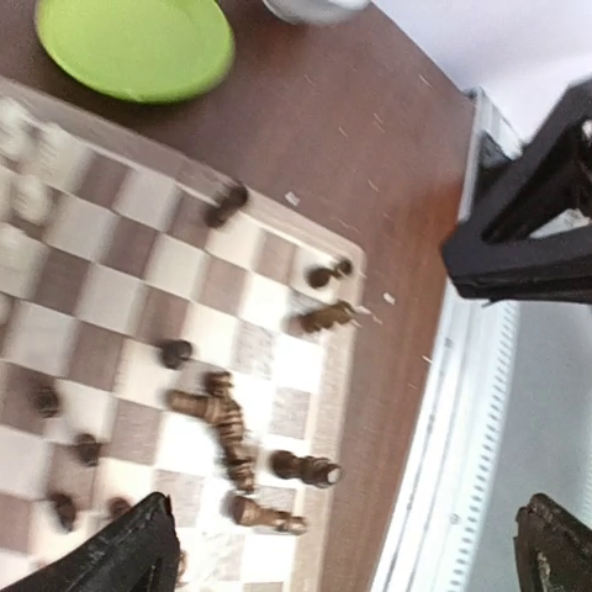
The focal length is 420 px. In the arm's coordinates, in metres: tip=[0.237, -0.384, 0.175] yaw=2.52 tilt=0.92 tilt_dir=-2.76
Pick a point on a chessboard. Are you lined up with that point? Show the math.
Chessboard: pixel (117, 268)
Going straight down, the gripper lands at: (199, 472)
Offset right in the picture: about -0.056 m
Offset up in the picture: about 0.101 m
Picture right, in the arm's axes = (cos(yaw), sin(yaw)) = (cos(2.52), sin(2.52)) = (-0.813, 0.582)
Picture up, in the arm's axes = (-sin(yaw), cos(yaw)) = (-0.582, -0.813)
Move = offset right * picture right + offset up * picture up = -0.056 * (-0.813, 0.582) + 0.101 * (-0.582, -0.813) = (-0.013, -0.115) m
New position = tip + move = (0.237, -0.384) + (-0.013, -0.115) = (0.224, -0.499) m
Length of the move = sqrt((-0.013)^2 + (-0.115)^2) = 0.116 m
Lined up (within 0.02 m)? 0.116 >= 0.02, so no
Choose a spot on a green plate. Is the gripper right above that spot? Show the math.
Green plate: pixel (137, 49)
Going straight down, the gripper lands at: (199, 472)
Offset right in the picture: about -0.090 m
Offset up in the picture: about 0.273 m
Picture right, in the arm's axes = (cos(yaw), sin(yaw)) = (cos(2.52), sin(2.52)) = (-0.813, 0.582)
Picture up, in the arm's axes = (-sin(yaw), cos(yaw)) = (-0.582, -0.813)
Move = offset right * picture right + offset up * picture up = -0.090 * (-0.813, 0.582) + 0.273 * (-0.582, -0.813) = (-0.086, -0.274) m
New position = tip + move = (0.237, -0.384) + (-0.086, -0.274) = (0.151, -0.658) m
Length of the move = sqrt((-0.086)^2 + (-0.274)^2) = 0.287 m
Lined up (within 0.02 m)? 0.287 >= 0.02, so no
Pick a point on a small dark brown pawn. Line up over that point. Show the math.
Small dark brown pawn: pixel (178, 350)
Going straight down, the gripper lands at: (199, 472)
Offset right in the picture: about -0.019 m
Offset up in the picture: about 0.061 m
Picture right, in the arm's axes = (cos(yaw), sin(yaw)) = (cos(2.52), sin(2.52)) = (-0.813, 0.582)
Picture up, in the arm's axes = (-sin(yaw), cos(yaw)) = (-0.582, -0.813)
Move = offset right * picture right + offset up * picture up = -0.019 * (-0.813, 0.582) + 0.061 * (-0.582, -0.813) = (-0.020, -0.061) m
New position = tip + move = (0.237, -0.384) + (-0.020, -0.061) = (0.217, -0.445) m
Length of the move = sqrt((-0.020)^2 + (-0.061)^2) = 0.064 m
Lined up to begin with (within 0.02 m)? 0.064 >= 0.02, so no
